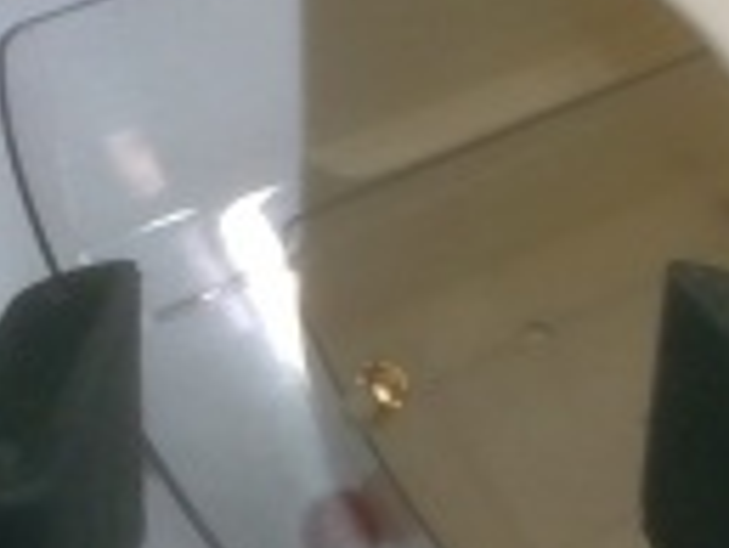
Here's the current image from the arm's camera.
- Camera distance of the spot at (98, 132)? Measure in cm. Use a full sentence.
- The spot at (98, 132) is at a depth of 21.2cm.
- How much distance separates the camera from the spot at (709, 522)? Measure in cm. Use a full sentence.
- Along the camera's viewing axis, the spot at (709, 522) is 9.1cm out.
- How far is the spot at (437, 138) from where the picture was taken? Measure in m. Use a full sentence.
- The camera is separated from the spot at (437, 138) by 0.265m.
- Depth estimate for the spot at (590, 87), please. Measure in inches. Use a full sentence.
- In this image, the depth of the spot at (590, 87) is roughly 11.2in.
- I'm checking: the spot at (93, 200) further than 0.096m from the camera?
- yes
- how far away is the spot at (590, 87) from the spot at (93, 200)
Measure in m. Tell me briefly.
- Straight-line distance, the spot at (93, 200) to the spot at (590, 87): 0.124m.
